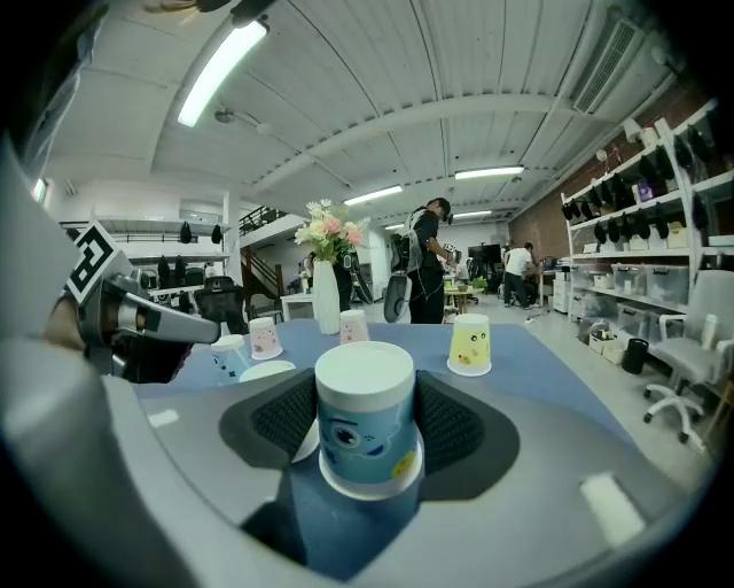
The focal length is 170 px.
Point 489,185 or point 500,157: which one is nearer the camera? point 500,157
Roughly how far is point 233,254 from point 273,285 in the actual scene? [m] 3.20 metres
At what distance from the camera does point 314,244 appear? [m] 0.46 metres
